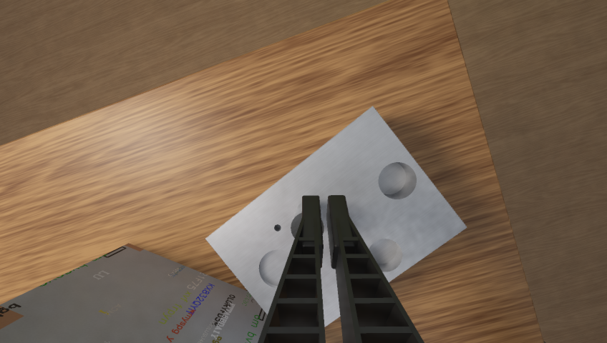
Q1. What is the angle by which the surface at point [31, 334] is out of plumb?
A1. 0°.

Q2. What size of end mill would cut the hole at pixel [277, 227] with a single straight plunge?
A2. 0.005 m.

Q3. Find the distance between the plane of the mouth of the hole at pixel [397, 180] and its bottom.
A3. 0.021 m.

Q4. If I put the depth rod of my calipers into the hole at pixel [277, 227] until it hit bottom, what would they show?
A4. 0.009 m.

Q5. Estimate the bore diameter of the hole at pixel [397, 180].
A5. 0.028 m.

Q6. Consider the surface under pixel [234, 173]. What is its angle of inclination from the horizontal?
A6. 0°.

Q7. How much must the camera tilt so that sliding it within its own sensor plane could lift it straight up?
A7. 84°.

